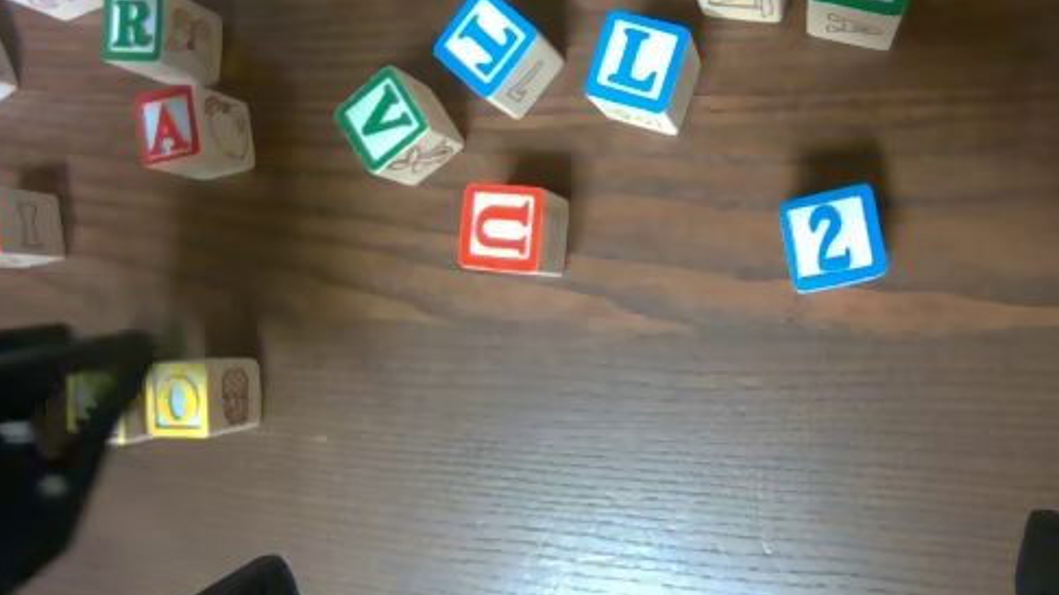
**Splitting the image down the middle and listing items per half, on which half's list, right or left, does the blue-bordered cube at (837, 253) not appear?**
left

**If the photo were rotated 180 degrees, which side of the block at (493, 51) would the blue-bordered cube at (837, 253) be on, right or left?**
left

